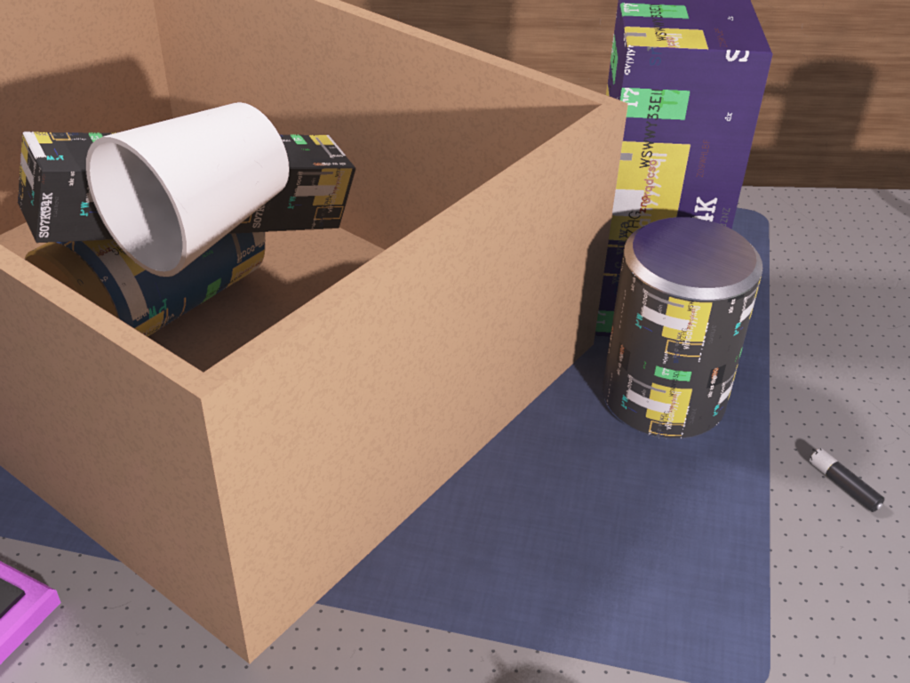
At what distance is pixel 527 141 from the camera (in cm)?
60.6

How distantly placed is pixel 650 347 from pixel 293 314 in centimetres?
22.7

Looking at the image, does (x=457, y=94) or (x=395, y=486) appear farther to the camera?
(x=457, y=94)

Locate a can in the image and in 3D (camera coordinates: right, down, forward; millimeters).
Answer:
[679, 325], at (118, -8, 548)

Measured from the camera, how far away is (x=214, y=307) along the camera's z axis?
26.98 inches

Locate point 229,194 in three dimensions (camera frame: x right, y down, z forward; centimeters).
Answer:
(-11.4, -7.4, 52.8)

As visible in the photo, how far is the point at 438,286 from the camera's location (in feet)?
1.577

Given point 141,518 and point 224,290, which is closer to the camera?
point 141,518

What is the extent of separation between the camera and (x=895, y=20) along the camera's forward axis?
1032 millimetres

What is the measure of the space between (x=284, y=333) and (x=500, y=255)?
14.7cm

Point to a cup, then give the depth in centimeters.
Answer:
[196,177], 51.0 centimeters

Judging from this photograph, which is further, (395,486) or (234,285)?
(234,285)

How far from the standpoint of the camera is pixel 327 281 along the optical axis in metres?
0.710

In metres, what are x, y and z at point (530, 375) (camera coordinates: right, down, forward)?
(0.044, 0.020, 0.609)

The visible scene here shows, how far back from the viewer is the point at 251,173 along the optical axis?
0.539 metres

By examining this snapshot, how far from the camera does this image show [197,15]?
73.9 centimetres

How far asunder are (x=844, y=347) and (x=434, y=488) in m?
0.294

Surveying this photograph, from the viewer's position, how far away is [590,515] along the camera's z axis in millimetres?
561

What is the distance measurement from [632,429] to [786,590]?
0.129 meters
